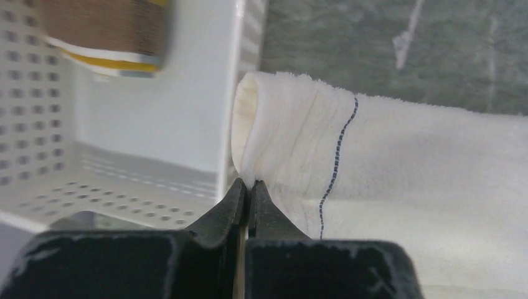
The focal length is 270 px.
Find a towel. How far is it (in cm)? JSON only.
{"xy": [105, 33], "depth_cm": 19.4}
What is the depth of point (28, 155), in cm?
24.4
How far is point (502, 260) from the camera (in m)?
0.198
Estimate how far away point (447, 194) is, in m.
0.193
